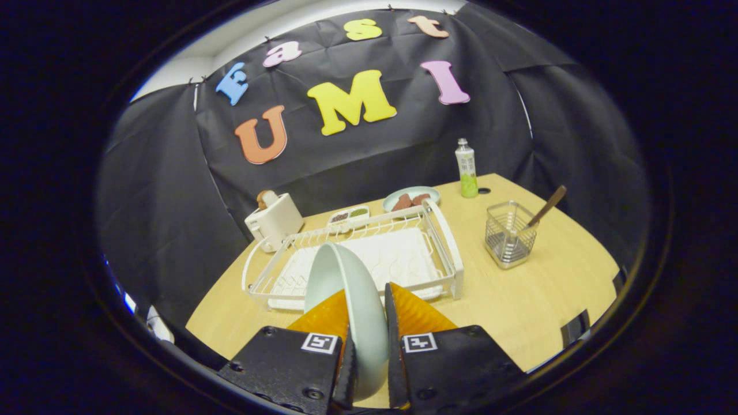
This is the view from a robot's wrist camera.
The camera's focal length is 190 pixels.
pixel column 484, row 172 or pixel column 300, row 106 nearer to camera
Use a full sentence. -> Pixel column 484, row 172 and pixel column 300, row 106 differ in depth, and the closer of them is pixel column 300, row 106.
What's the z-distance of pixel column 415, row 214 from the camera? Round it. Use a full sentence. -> From the viewpoint of this photo, pixel column 415, row 214 is 0.55 m away.
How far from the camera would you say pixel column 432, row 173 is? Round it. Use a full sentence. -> Pixel column 432, row 173 is at a depth of 0.81 m.
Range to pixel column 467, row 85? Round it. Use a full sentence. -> The estimated depth of pixel column 467, row 85 from the camera is 0.59 m.
